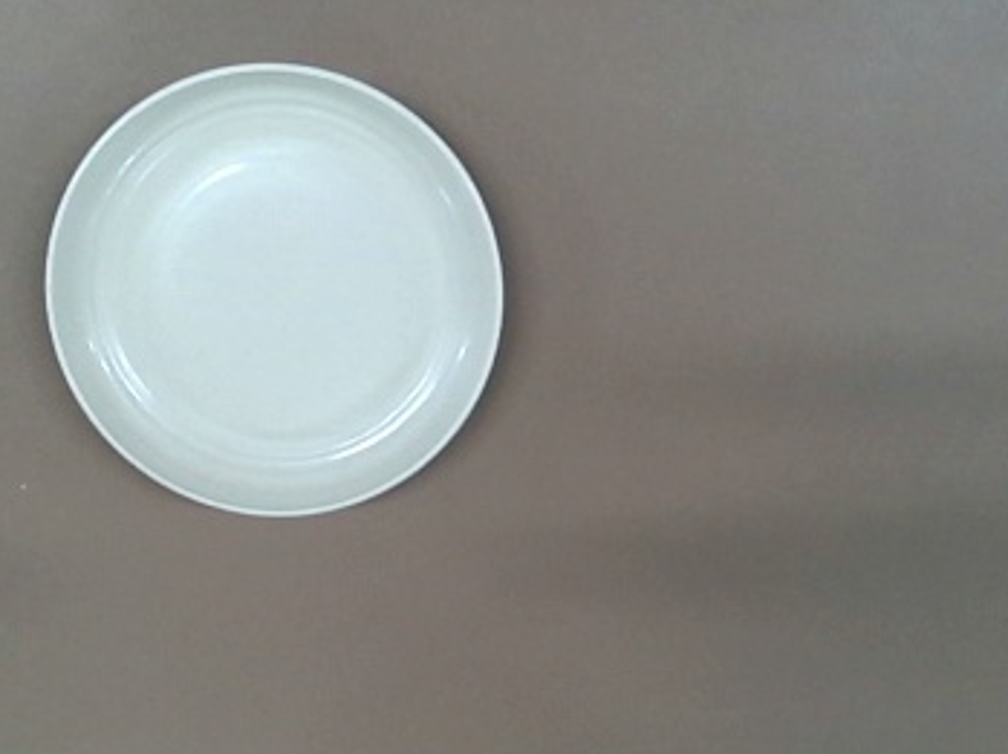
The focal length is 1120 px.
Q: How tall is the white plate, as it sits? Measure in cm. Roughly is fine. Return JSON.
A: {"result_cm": 2}
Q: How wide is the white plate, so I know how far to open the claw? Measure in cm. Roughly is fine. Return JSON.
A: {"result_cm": 20}
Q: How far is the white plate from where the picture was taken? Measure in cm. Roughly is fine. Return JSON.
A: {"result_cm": 50}
